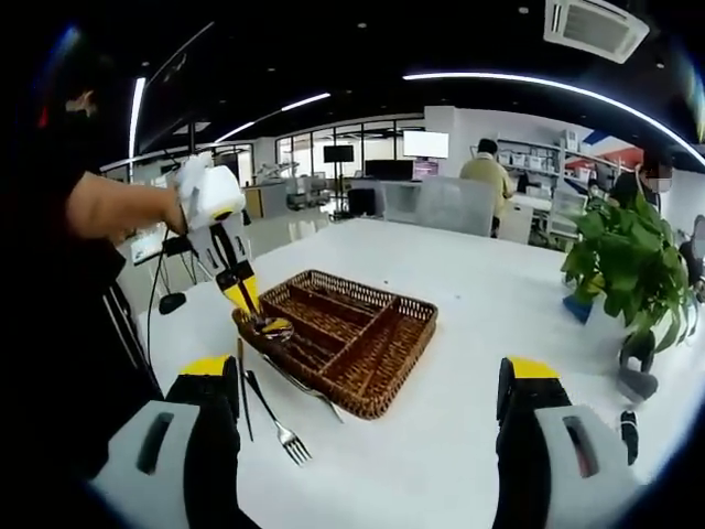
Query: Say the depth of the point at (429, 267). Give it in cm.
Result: 72.2
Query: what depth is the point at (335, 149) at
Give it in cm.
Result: 425.0
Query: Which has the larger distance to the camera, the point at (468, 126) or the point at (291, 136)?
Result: point at (291, 136)
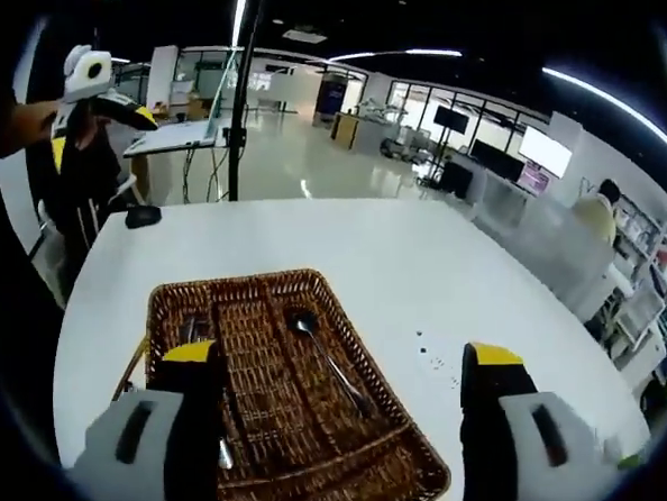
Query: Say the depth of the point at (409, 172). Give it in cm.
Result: 467.3
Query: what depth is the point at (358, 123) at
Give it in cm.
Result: 451.4
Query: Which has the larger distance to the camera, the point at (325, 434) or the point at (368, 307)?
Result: point at (368, 307)
